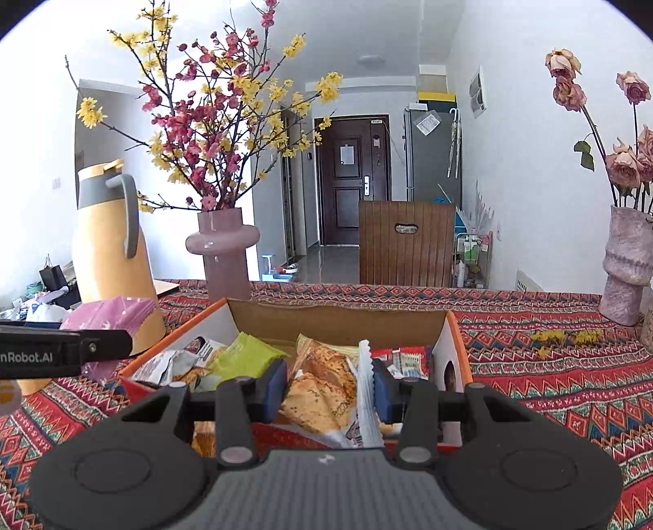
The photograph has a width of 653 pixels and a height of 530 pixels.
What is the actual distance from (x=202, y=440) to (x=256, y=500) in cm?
18.7

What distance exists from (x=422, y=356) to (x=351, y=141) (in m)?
4.65

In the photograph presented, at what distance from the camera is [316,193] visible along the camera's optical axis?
14.867 feet

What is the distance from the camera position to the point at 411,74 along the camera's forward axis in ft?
10.55

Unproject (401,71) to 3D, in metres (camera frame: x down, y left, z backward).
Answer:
(-2.985, -0.998, -3.171)

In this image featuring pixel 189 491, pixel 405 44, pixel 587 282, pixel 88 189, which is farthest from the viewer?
pixel 405 44

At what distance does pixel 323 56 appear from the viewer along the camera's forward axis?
2948 millimetres

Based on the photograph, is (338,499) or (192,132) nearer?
(338,499)

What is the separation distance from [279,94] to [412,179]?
244.1 centimetres

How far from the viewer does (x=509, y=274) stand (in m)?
1.48

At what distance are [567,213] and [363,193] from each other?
397.8 centimetres

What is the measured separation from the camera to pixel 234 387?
3.49 inches

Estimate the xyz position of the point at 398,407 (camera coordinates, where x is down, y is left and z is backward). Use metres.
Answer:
(0.036, -0.023, -0.091)

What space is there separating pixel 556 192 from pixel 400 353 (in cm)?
109.5

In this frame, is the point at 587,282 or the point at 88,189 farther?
the point at 587,282

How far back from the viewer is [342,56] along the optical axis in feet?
9.56

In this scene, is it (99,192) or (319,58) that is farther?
(319,58)

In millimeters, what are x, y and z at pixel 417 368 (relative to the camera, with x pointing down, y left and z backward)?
(87, -105, -337)

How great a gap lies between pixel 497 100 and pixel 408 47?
1.88 metres

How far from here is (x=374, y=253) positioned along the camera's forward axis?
1.21 meters

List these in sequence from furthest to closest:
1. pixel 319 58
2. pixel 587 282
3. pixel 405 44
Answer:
pixel 319 58 > pixel 405 44 > pixel 587 282

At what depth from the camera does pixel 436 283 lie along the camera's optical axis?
1.16m

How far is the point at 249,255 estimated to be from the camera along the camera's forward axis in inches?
116.15
